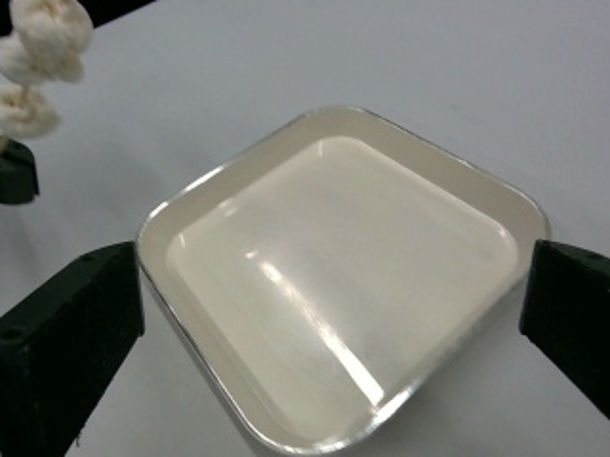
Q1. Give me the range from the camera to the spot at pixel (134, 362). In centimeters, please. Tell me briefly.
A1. Estimated at 18.1 cm.

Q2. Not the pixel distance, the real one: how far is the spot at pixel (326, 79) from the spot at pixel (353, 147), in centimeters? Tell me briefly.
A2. Around 8.4 cm, point to point.

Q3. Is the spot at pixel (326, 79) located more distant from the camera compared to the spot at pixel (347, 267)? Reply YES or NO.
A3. YES

